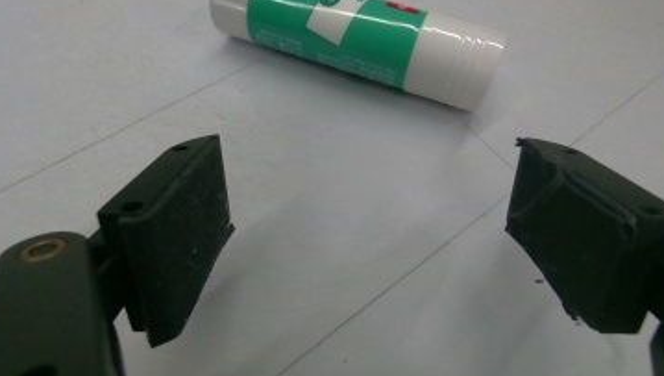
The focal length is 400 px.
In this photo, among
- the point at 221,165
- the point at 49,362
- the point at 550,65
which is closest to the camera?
the point at 49,362

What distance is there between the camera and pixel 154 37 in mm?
153

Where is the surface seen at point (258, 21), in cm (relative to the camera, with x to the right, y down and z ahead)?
(-2.5, -5.6, 13.5)

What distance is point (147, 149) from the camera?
13.0cm

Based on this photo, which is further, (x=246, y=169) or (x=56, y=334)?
(x=246, y=169)

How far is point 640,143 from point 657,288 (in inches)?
3.39

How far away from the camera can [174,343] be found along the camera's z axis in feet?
0.337

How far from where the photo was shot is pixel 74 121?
0.135 meters

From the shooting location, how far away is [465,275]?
0.369ft

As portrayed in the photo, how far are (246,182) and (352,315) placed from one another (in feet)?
0.169

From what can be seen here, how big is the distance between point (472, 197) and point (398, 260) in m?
0.032

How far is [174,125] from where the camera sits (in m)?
0.135

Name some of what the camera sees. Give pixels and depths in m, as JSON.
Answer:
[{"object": "glue stick", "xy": [357, 34], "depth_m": 0.127}]

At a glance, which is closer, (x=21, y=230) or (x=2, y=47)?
(x=21, y=230)

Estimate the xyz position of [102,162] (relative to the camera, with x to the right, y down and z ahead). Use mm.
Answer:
(-72, -8, 128)

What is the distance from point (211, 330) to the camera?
104mm

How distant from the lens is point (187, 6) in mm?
161
